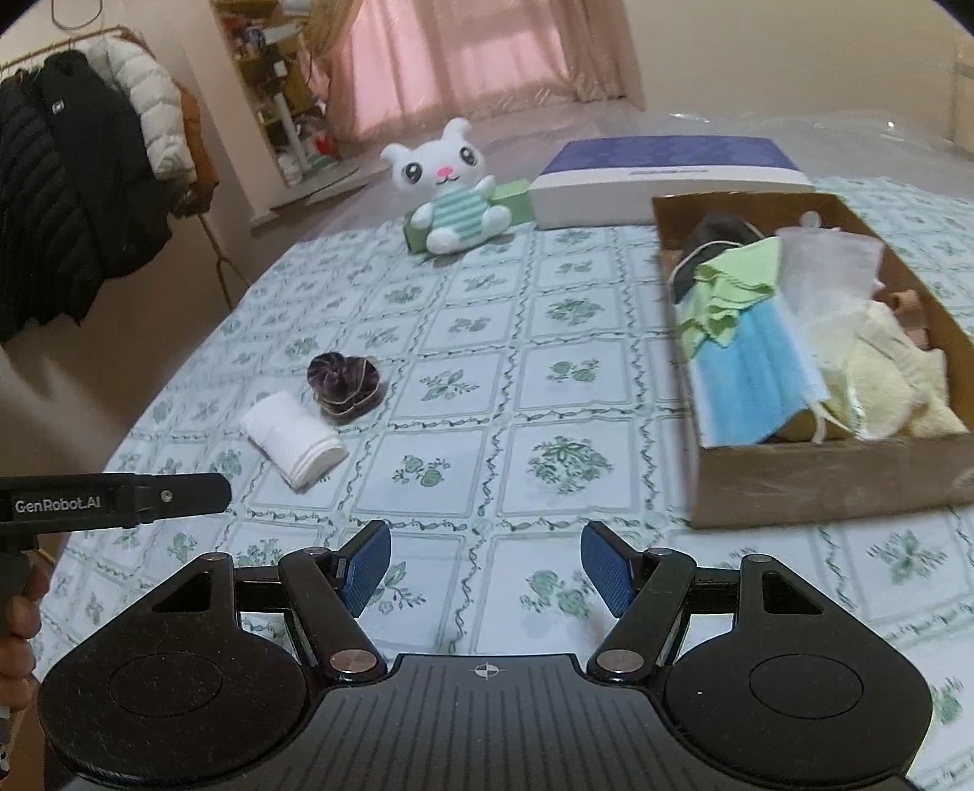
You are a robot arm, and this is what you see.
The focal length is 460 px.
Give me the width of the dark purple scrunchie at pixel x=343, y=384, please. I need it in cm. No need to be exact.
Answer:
The dark purple scrunchie at pixel x=343, y=384: about 6 centimeters.
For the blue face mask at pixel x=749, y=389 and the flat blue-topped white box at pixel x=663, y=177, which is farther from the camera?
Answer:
That would be the flat blue-topped white box.
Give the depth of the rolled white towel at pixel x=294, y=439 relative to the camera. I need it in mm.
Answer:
It's about 324 millimeters away.
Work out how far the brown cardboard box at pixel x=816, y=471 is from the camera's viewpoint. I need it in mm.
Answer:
Estimated at 172 millimeters.
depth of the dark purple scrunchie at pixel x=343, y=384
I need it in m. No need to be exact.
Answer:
Roughly 0.36 meters.
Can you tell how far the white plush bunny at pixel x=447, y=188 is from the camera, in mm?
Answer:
About 509 millimeters.
